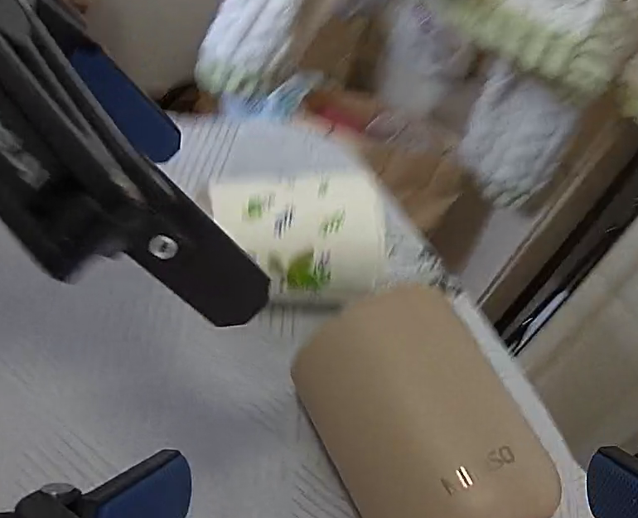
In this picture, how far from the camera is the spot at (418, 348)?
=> ~22.4cm
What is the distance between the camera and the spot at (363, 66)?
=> ~147.6cm
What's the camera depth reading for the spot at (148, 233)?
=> ~12.3cm
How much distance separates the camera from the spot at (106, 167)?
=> ~11.3cm
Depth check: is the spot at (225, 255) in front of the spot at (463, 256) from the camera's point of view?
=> Yes
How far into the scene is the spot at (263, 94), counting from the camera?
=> ~96.6cm
